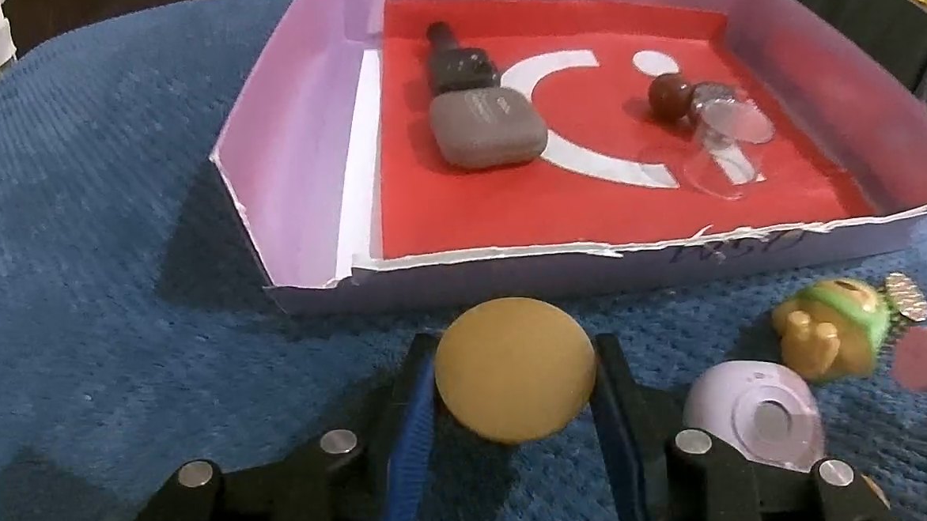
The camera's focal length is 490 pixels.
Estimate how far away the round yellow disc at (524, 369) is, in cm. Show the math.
Physical size: about 3.8 cm
Edge pixels: (435, 379), (596, 362)
Size in pixels = sqrt((596 - 435)^2 + (379 - 362)^2) = 162 px
Distance from the camera = focal length * physical size / size in pixels = 490 * 3.8 / 162 = 11.5 cm
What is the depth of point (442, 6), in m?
0.288
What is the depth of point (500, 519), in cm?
11.6
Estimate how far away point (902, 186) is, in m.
0.212
